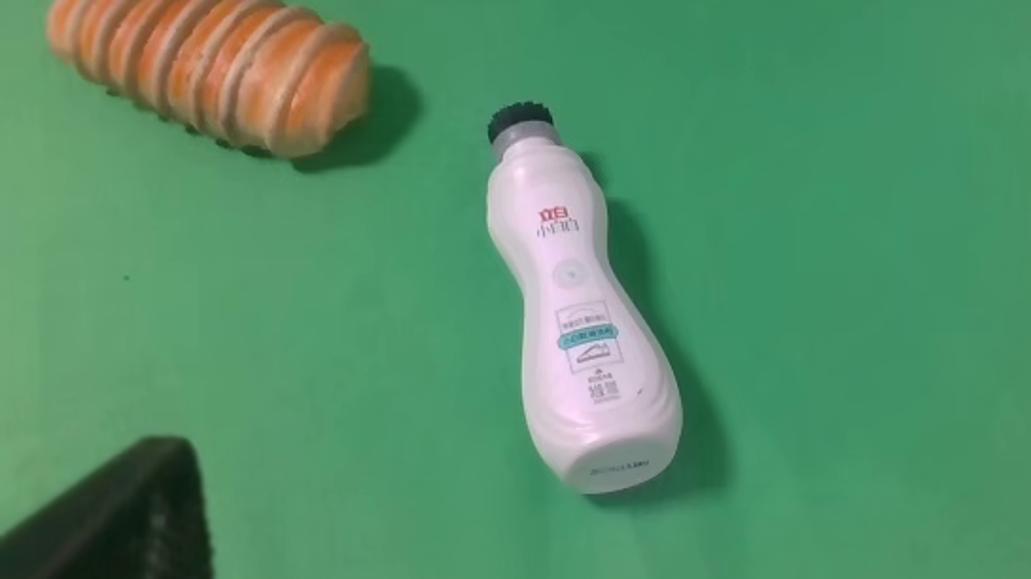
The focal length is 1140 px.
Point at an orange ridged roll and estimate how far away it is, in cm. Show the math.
Position in the image: (250, 69)
Endpoints: (54, 5), (366, 109)
Apparent size = sqrt((366 - 54)^2 + (109 - 5)^2) = 329 px
Actual size: about 13.8 cm
Depth = focal length * actual size / apparent size = 1140 * 13.8 / 329 = 47.8 cm
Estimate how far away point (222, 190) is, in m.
0.454
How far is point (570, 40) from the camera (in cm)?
49.6
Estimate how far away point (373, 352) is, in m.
0.401
